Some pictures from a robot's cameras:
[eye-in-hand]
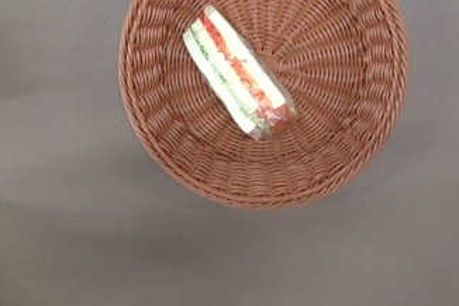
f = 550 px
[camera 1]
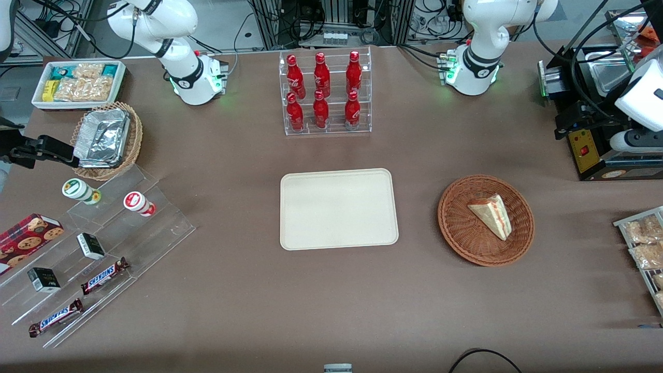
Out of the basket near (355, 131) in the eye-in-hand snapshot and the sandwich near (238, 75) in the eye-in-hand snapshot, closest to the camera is the sandwich.
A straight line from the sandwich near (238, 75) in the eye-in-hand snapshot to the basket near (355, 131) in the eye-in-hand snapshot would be 15.6 centimetres long.
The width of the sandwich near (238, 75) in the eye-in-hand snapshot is 5.0 centimetres.
